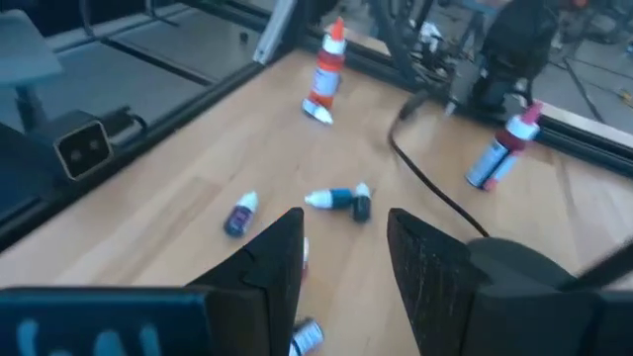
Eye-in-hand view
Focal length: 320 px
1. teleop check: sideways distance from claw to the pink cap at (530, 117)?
Right: 0.219 metres.
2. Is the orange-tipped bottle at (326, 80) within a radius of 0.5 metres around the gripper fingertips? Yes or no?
Yes.
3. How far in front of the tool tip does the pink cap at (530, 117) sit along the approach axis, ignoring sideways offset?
~0.249 metres.
